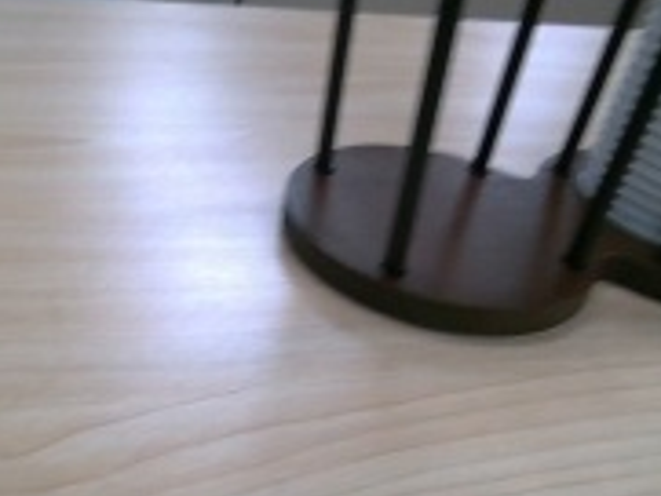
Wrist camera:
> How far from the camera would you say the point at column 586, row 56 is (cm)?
Its depth is about 53.7 centimetres.
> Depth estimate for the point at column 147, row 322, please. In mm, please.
218 millimetres.
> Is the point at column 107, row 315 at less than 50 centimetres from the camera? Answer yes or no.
yes
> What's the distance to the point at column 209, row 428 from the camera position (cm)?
18.9 centimetres, roughly.
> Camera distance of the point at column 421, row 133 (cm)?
About 22.2 centimetres.
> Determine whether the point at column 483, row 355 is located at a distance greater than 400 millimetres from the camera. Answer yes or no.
no
